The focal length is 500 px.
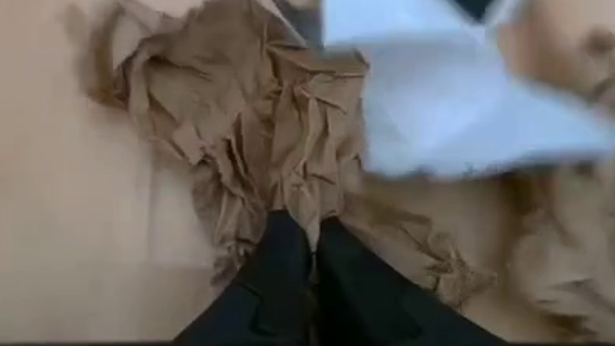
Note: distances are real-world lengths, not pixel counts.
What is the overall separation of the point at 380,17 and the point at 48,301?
8.8 centimetres

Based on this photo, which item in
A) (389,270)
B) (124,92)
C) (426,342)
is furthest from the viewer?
(124,92)

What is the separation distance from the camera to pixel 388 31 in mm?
109

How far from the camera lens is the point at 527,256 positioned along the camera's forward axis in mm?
109

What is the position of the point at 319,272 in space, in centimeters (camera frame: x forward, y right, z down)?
(8.9, 0.2, 1.7)

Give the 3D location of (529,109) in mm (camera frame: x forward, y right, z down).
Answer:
(111, 47, -14)

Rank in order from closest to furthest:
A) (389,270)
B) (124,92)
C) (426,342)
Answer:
(426,342), (389,270), (124,92)

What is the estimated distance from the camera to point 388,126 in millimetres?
109

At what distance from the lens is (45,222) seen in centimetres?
9.4

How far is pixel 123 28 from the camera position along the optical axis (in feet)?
0.336

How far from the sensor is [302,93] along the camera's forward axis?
10.4 centimetres

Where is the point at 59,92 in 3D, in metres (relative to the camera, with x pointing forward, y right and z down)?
(0.100, -0.051, -0.017)

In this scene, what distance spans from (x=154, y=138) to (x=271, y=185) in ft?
0.085

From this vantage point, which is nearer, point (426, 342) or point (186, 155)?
point (426, 342)

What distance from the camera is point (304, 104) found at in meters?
0.104

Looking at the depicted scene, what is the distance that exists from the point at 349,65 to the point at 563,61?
0.172ft

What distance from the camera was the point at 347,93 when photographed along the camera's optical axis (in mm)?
107

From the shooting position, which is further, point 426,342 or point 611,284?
point 611,284

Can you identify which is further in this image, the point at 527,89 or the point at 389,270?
the point at 527,89

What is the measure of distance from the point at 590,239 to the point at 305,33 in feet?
0.243

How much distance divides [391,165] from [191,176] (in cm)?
4.1

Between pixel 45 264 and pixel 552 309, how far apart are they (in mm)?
101

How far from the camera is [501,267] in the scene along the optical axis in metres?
0.111
